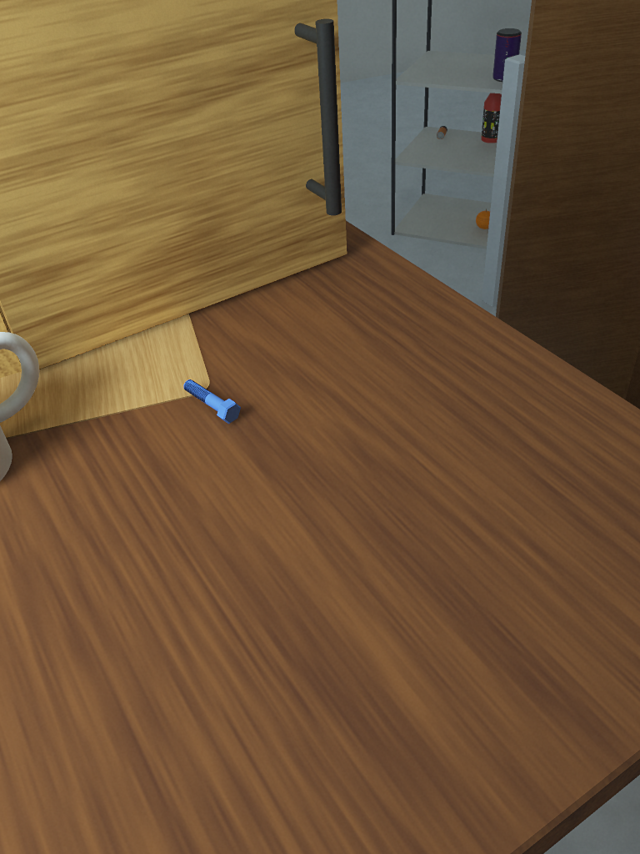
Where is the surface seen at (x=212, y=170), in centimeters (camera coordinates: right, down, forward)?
(-7.1, -16.9, 49.4)

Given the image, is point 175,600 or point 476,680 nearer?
point 476,680

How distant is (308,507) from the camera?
40.2 cm

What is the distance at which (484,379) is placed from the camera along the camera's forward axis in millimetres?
475

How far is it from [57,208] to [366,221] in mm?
2200

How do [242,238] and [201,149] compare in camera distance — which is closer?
[201,149]

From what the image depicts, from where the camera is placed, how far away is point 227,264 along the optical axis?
0.540 meters

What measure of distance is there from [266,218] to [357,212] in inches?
85.18

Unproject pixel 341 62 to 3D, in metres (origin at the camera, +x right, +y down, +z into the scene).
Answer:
(0.102, -1.746, 3.597)

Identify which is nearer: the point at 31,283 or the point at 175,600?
the point at 175,600

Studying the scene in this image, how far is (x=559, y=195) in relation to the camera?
1.199 metres

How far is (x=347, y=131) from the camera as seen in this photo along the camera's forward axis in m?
3.180

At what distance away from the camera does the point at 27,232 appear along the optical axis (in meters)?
0.451

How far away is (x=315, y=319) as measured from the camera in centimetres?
53.6

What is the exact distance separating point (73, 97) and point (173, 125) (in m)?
0.063

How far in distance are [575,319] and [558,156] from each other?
32.3 centimetres

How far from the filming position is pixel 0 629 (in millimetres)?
355
